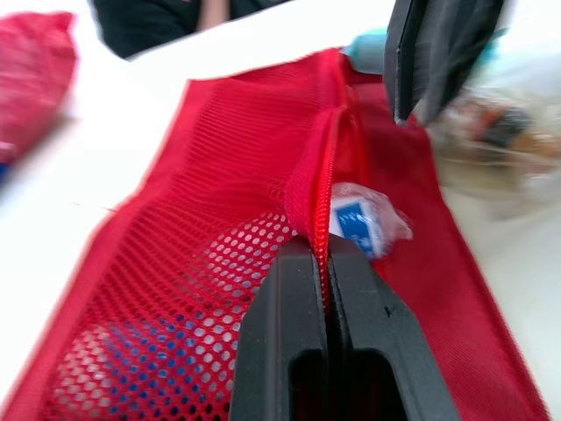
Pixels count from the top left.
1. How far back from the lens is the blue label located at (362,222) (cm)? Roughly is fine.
13 cm from the camera.
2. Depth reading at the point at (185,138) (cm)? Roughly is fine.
Estimated at 21 cm.
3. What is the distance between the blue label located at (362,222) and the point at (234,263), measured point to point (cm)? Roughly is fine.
Looks like 5 cm.
